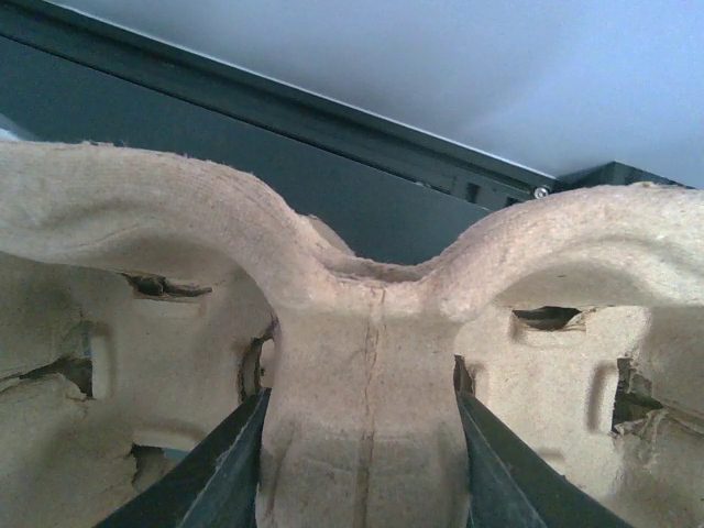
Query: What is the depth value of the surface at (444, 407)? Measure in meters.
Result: ~0.077 m
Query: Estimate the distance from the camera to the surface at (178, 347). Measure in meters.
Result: ~0.112 m
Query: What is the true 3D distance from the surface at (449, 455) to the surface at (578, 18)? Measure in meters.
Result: ~0.201 m
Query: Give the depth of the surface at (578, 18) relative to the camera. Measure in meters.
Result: ~0.188 m
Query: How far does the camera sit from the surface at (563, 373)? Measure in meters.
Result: ~0.108 m
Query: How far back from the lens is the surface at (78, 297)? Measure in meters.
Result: ~0.109 m
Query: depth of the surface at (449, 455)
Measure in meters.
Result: ~0.074 m
